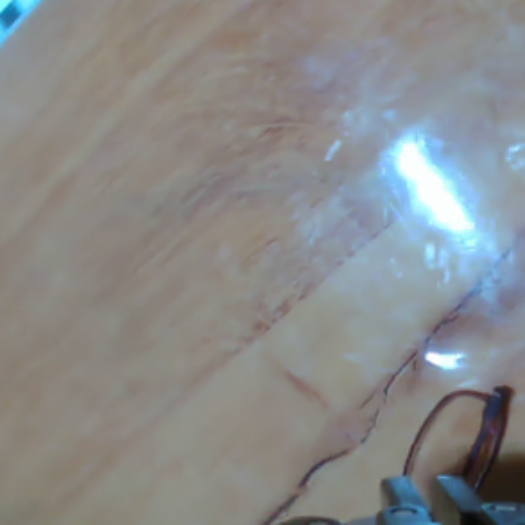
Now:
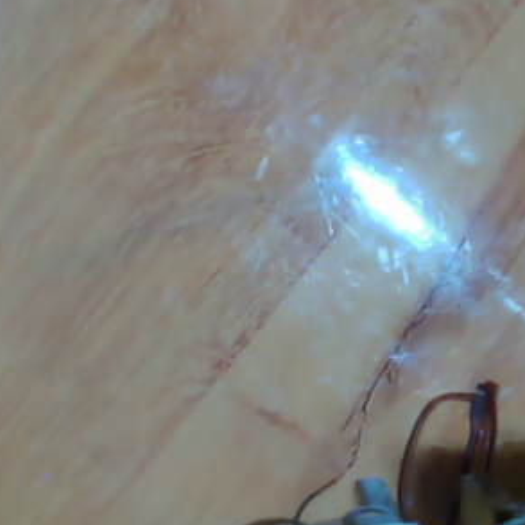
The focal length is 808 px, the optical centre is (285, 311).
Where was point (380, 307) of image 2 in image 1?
[419, 299]
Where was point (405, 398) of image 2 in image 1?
[425, 387]
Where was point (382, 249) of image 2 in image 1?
[430, 246]
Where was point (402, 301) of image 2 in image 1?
[439, 298]
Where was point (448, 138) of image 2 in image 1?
[513, 154]
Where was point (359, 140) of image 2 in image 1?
[428, 141]
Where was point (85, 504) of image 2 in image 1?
[113, 430]
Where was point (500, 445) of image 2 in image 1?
[506, 445]
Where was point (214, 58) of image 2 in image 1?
[307, 39]
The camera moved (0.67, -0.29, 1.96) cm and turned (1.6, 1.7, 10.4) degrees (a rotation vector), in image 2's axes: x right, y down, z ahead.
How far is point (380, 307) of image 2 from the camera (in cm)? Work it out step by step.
Same point in image 1: (419, 299)
Lens distortion: small
With the camera's turn undone = (419, 299) rotated by (-1.6, -1.7, -10.4) degrees = (392, 300)
Disparity in x = 392 - 380 = 12 px
Pixels from centre = 392 - 285 = 107 px
Depth = (focal length × move right - pixels from centre × move ahead) / disparity = (808 × 0.67 - 107 × 1.96) / 12 = (541.36 - 209.72) / 12 = 331.64 / 12 = 27.6 cm
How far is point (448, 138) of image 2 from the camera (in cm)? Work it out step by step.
Same point in image 1: (513, 154)
Lens distortion: small
With the camera's turn undone = (513, 154) rotated by (-1.6, -1.7, -10.4) degrees = (457, 142)
Disparity in x = 457 - 448 = 9 px, too small to triangulate
Depth by eye ≈ 26.7 cm
